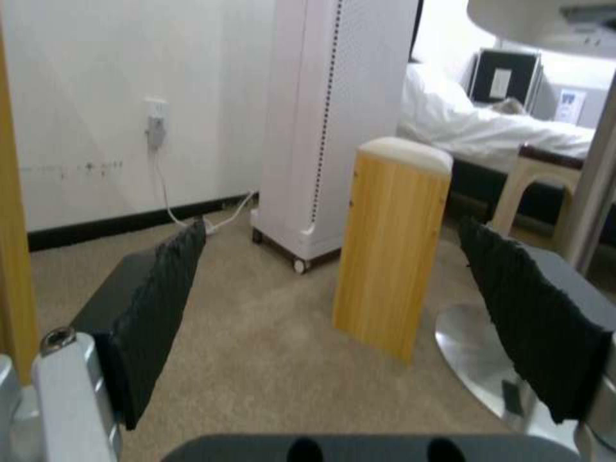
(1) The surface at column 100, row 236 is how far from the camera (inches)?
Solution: Maybe 44.6 in.
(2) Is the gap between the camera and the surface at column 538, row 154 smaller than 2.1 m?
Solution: yes
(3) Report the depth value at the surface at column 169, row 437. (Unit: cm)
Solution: It's 56.5 cm away.
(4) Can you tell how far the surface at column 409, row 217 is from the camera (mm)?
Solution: The depth is 771 mm.
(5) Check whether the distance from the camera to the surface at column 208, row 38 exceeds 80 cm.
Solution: yes
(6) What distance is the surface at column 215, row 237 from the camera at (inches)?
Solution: Roughly 49.3 in.
